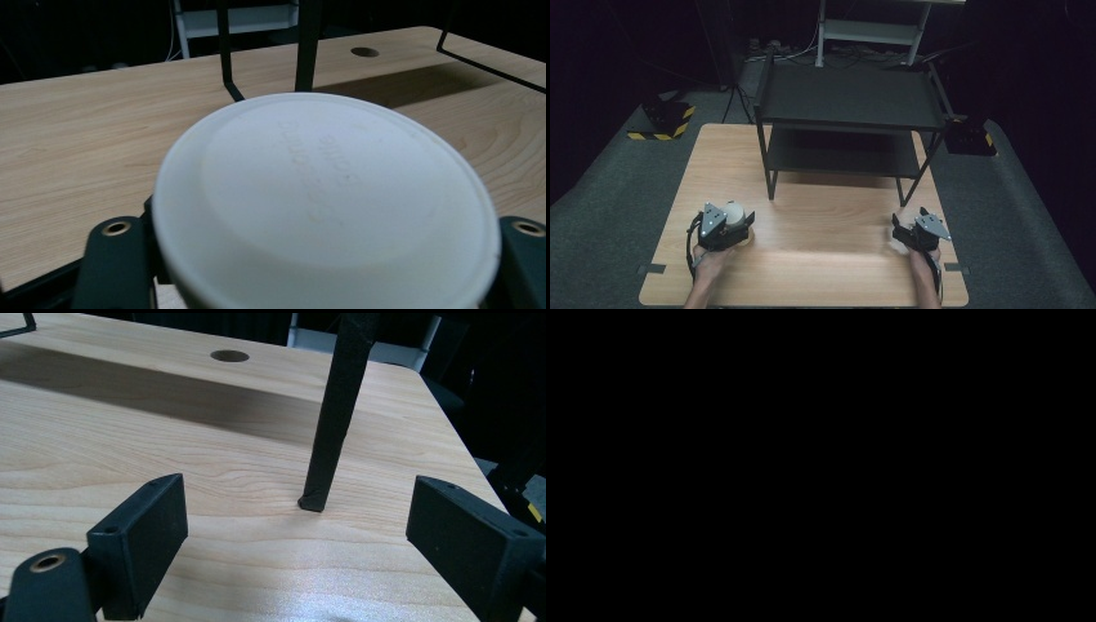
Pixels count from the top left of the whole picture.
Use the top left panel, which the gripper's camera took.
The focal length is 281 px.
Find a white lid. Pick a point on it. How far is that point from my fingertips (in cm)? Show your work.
Where the fingertips would meet: at (296, 172), depth ≈ 11.4 cm
White lid: at (329, 206), depth ≈ 7.0 cm
Ahead = object depth − fingertip depth = 7.0 − 11.4 = -4.4 cm
Right of the fingertips ≈ 0.4 cm
Down from the fingertips ≈ 0.5 cm
Distance = √(ahead² + right² + down²) = √((-4.4)² + 0.4² + 0.5²) = 4.4 cm
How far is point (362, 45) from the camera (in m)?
0.602
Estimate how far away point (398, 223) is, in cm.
6.6
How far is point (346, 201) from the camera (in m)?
0.071
